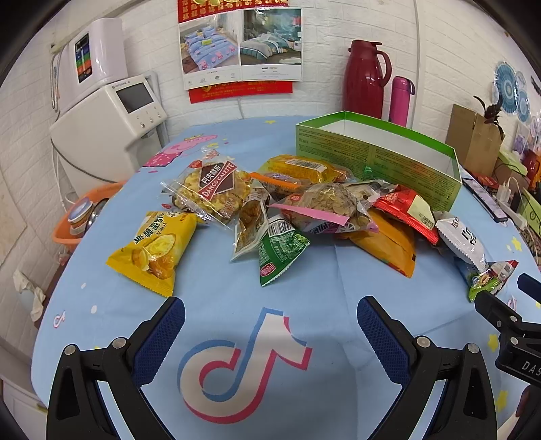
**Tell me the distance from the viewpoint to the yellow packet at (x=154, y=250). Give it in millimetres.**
roughly 175 mm

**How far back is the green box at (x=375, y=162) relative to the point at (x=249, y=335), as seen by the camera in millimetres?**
roughly 108 mm

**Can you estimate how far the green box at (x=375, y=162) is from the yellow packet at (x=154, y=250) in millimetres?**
roughly 302 mm

